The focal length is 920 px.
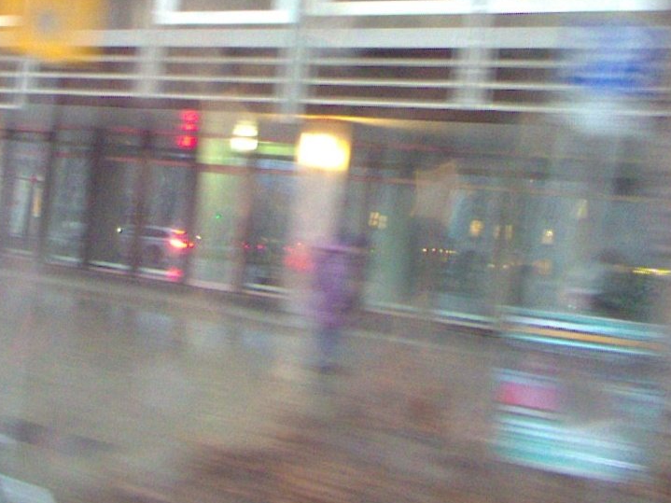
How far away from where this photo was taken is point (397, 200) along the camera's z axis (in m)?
18.0

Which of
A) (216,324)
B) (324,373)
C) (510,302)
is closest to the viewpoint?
(324,373)

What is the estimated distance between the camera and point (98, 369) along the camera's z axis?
9.07m

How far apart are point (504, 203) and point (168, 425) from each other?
46.7 ft

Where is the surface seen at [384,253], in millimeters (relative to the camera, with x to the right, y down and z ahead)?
(879, 42, 18107)

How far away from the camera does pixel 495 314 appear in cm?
1668

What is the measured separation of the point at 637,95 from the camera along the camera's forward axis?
5.87 metres

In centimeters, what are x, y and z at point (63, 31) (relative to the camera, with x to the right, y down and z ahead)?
(-136, -106, 446)

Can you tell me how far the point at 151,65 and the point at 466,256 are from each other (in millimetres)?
8872

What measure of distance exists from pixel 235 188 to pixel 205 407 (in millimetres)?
12851

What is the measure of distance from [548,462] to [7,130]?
17.3 m

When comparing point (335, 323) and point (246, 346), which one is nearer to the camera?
point (335, 323)

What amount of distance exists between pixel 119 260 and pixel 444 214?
938 centimetres

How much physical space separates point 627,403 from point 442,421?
2696mm

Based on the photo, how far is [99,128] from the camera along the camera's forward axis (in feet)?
63.7

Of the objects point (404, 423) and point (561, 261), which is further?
point (561, 261)

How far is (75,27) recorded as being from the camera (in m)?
4.54

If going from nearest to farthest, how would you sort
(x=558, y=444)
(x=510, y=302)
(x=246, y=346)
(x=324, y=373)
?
(x=558, y=444) < (x=324, y=373) < (x=246, y=346) < (x=510, y=302)

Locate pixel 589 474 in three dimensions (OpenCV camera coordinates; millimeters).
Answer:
(1429, 1244, 5684)

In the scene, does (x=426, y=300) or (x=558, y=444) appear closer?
(x=558, y=444)

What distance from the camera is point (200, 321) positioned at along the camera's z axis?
45.9 ft

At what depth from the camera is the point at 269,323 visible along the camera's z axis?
14.9 metres

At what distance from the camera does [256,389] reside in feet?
29.5
